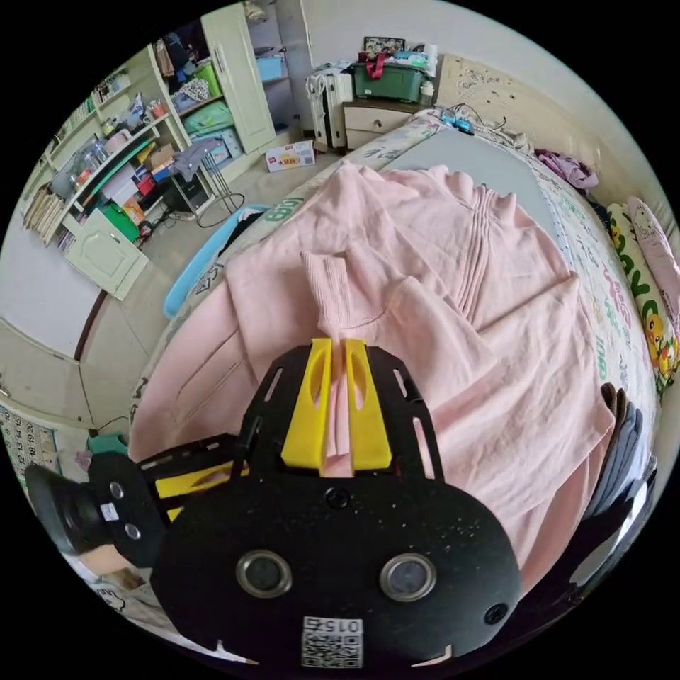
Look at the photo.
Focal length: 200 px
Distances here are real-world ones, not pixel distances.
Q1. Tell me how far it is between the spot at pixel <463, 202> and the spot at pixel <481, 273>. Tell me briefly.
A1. It's about 20.0 centimetres.

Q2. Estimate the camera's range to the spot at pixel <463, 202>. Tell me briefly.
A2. Depth: 29.7 centimetres.

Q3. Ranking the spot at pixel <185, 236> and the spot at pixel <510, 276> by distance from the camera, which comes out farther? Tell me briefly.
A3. The spot at pixel <185, 236> is the farther one.

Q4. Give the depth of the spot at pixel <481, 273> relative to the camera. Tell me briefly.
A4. Its depth is about 23.8 centimetres.

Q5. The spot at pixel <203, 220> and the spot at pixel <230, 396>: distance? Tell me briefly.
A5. Straight line: 200.0 centimetres.

